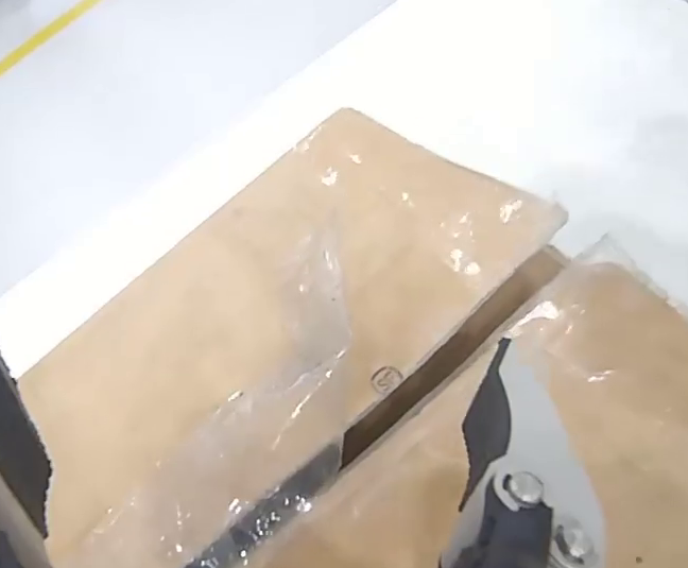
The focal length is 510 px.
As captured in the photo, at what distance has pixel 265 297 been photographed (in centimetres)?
20.0

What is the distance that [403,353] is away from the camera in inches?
7.01

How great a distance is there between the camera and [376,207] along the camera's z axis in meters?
0.21

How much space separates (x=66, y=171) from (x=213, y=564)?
1539 mm

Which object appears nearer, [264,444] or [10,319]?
[264,444]

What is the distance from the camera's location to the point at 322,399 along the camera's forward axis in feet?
0.57

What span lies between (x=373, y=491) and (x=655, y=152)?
1.168 feet

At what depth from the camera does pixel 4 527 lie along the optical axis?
0.07 metres

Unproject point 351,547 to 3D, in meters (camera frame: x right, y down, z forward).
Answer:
(0.003, 0.081, 0.154)

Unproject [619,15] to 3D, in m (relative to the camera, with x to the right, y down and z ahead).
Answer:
(0.226, -0.222, 0.467)

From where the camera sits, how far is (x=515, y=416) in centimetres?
10.4

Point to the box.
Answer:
[676, 435]

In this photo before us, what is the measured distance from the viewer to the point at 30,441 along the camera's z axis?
0.10m

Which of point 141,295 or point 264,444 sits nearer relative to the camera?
point 264,444

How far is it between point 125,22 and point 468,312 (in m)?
1.96

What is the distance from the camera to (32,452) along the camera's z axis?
0.10 m

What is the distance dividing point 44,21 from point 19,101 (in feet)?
1.43

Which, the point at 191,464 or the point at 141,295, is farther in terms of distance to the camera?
the point at 141,295
